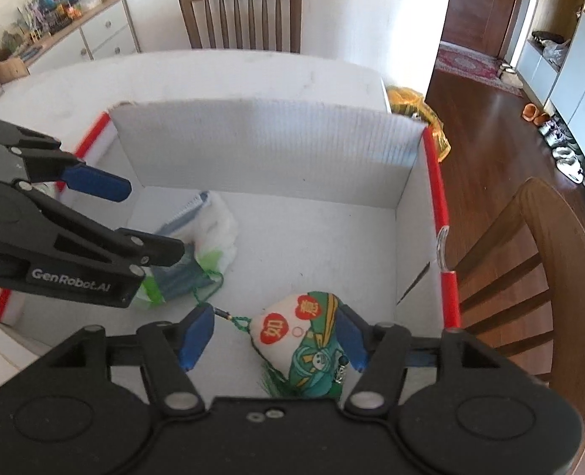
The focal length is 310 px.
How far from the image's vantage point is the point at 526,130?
1.607 m

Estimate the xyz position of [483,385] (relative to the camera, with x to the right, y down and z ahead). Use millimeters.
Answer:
(44, 33, 56)

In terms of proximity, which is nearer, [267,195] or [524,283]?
[267,195]

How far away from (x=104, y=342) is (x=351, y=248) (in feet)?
0.759

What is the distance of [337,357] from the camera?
0.657 ft

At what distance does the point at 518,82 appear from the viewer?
1.839m

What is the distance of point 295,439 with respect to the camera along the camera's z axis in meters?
0.047

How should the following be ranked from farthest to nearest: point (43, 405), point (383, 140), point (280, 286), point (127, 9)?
point (127, 9) > point (280, 286) > point (383, 140) > point (43, 405)

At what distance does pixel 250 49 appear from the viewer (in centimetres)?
107.3

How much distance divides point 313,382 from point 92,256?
0.148 m

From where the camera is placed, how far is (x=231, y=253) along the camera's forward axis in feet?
0.863

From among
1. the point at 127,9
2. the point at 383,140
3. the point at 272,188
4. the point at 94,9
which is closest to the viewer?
the point at 383,140

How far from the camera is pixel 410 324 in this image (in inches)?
7.88

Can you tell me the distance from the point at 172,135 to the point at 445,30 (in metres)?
2.858

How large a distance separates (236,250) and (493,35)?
10.092 ft

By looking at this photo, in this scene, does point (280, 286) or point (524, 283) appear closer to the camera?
point (280, 286)

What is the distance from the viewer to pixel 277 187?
301mm

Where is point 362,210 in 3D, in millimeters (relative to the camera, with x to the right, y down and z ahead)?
(68, -26, 300)

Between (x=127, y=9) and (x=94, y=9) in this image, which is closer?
(x=94, y=9)

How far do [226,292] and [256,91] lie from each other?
304 mm

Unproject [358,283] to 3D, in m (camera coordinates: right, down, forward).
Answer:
(0.056, 0.039, 0.261)

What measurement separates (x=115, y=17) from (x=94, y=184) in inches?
50.95

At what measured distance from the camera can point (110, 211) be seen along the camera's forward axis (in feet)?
0.872
